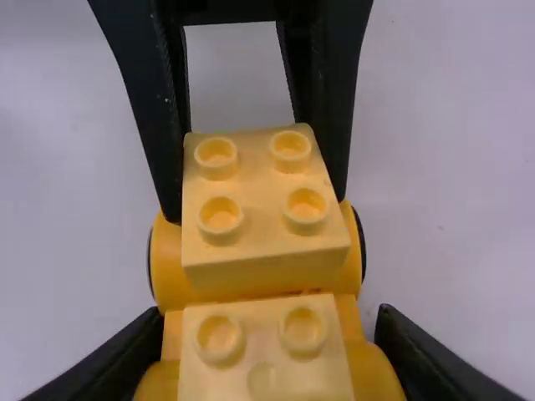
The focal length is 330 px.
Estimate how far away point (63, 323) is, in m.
0.109
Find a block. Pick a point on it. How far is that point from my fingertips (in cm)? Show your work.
Where the fingertips would meet: pixel (270, 324), depth ~ 9.5 cm
Block: pixel (276, 348), depth ~ 6.2 cm
Ahead = object depth - fingertip depth = 6.2 - 9.5 = -3.3 cm
Right of the fingertips ~ 0.1 cm
Down from the fingertips ~ -0.7 cm
Distance = sqrt(ahead**2 + right**2 + down**2) = sqrt((-3.3)**2 + 0.1**2 + (-0.7)**2) = 3.4 cm
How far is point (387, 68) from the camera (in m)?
0.185
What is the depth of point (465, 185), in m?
0.136
